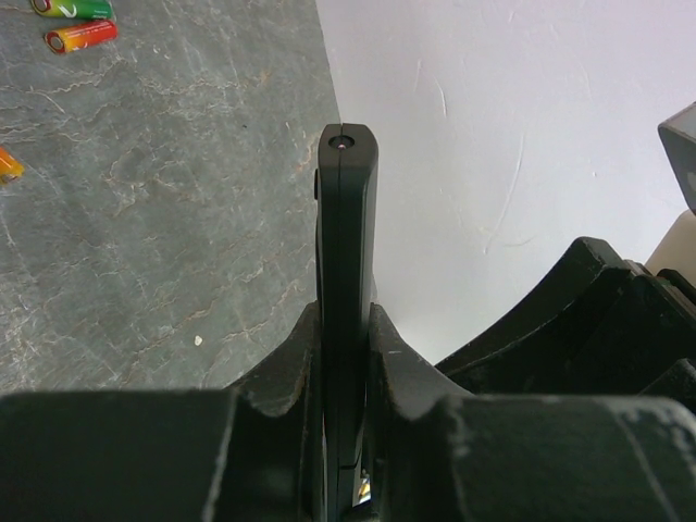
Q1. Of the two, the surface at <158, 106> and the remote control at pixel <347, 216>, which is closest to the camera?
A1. remote control at pixel <347, 216>

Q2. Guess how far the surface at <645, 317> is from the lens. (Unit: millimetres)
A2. 133

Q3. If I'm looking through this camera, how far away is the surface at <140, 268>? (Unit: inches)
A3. 9.3

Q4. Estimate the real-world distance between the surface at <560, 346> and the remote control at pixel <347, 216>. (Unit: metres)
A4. 0.112

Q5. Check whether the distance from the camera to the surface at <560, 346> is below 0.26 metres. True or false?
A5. True

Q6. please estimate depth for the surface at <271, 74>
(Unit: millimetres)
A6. 458

